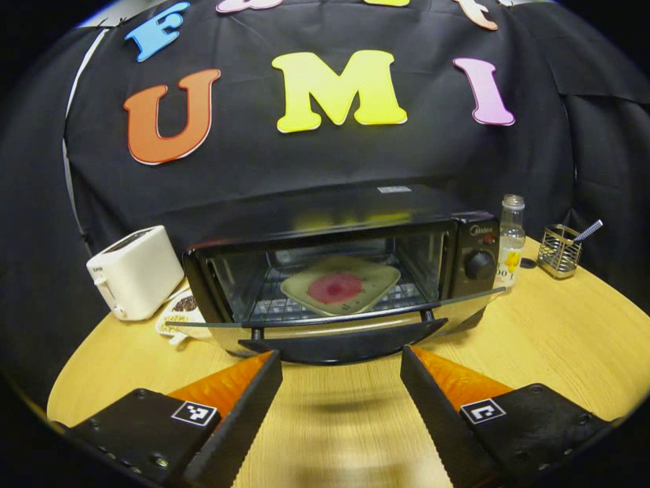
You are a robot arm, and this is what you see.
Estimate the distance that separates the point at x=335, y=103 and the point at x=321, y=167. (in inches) A straight line from the point at x=335, y=103 to the point at x=321, y=167 would be 7.6 in long.
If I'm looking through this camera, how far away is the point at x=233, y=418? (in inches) Relative to the camera, the point at x=233, y=418 sits at a depth of 2.7 in.
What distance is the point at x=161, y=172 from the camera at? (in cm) From the lens, the point at x=161, y=172 is about 53.4 cm away.
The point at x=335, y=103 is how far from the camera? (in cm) Measured from the camera, the point at x=335, y=103 is 53.1 cm away.
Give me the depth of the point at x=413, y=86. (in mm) From the viewpoint of this photo, the point at x=413, y=86 is 509 mm away.
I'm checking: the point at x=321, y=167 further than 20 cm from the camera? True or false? True
